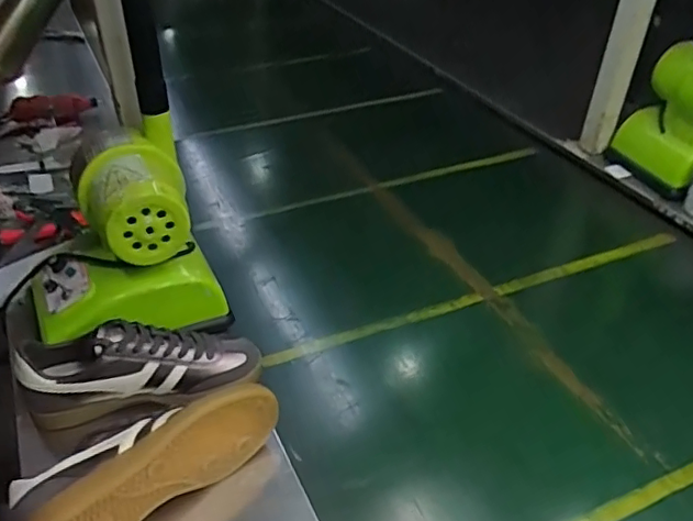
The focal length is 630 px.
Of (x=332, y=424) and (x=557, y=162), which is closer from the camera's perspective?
(x=332, y=424)

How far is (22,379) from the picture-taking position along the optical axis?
0.648 m

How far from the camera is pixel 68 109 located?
55.38 inches

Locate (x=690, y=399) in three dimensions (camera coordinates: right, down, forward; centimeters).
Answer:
(57.9, 23.6, 108.2)

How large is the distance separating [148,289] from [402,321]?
1.123ft

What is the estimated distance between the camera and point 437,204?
119.9 cm

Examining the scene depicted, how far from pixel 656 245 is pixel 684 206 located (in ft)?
0.276

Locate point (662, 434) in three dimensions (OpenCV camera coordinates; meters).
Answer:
(0.543, 0.301, 1.098)

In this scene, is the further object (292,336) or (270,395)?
(292,336)

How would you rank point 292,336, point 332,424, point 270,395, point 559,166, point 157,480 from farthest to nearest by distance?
point 559,166 → point 292,336 → point 332,424 → point 270,395 → point 157,480

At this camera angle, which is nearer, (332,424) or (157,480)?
(157,480)

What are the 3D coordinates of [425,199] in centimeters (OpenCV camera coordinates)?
(14.5, -11.1, 118.7)

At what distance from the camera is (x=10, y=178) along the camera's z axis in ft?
3.746

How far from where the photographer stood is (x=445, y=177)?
3.904 ft

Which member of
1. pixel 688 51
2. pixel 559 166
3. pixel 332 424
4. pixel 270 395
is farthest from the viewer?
pixel 559 166

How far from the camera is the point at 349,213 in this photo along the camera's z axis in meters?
1.141

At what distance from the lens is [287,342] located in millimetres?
846

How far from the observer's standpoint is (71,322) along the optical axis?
759mm

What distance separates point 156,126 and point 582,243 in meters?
0.843

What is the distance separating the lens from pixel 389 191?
3.838ft

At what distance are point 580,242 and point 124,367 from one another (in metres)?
0.903

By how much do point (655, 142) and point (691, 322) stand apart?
1.017 ft

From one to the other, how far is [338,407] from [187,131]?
40.67 inches
